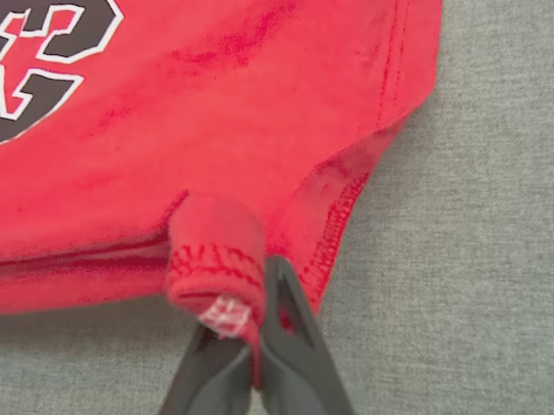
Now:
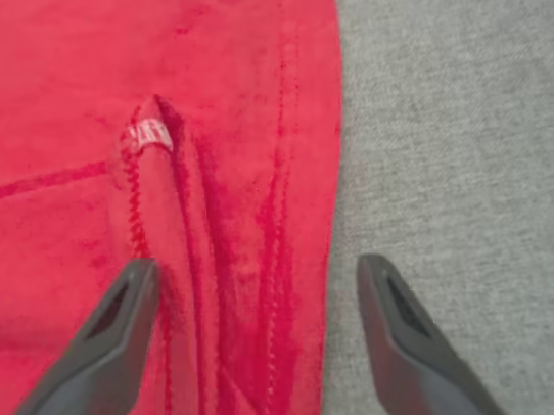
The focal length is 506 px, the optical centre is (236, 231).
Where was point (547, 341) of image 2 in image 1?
out of view
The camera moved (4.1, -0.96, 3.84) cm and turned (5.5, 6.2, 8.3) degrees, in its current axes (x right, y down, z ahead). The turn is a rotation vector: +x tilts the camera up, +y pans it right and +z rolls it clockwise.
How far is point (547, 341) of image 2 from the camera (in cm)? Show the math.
Same point in image 1: out of view, so can't triangulate
Depth ≈ 10.2 cm
